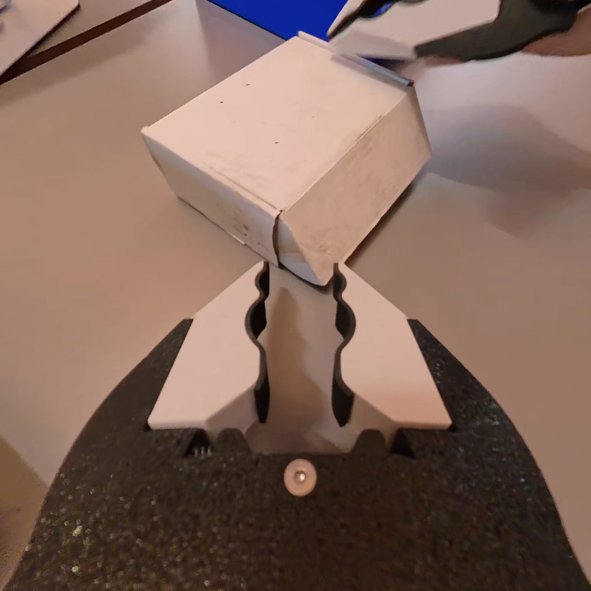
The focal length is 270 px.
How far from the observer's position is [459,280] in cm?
18.3

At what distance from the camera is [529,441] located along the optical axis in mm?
143

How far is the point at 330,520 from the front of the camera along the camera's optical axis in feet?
0.147

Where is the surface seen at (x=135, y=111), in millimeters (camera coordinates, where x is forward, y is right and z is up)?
(250, -148, 171)

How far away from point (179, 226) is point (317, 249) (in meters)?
0.109

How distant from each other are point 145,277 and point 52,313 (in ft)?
0.186

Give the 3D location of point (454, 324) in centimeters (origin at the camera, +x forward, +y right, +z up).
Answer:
(17.0, 10.3, -1.8)

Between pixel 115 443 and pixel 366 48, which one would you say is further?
pixel 366 48

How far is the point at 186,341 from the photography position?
87 millimetres

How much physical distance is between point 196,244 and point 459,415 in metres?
0.182

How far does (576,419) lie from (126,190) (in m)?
0.333

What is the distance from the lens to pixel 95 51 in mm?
289

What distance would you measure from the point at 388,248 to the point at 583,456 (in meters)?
0.157

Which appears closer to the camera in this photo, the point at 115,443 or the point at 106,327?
the point at 115,443

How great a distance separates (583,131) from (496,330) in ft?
0.816

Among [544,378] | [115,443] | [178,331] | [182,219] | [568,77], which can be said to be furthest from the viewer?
[568,77]

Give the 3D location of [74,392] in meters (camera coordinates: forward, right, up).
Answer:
(0.151, -0.121, -0.053)

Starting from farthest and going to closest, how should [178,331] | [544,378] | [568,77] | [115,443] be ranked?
[568,77], [544,378], [178,331], [115,443]

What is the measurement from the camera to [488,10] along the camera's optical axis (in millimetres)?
135

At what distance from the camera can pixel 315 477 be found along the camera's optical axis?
5.1 centimetres

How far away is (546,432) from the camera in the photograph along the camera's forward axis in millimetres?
144

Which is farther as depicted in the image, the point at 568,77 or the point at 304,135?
the point at 568,77

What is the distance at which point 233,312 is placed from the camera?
0.324 ft
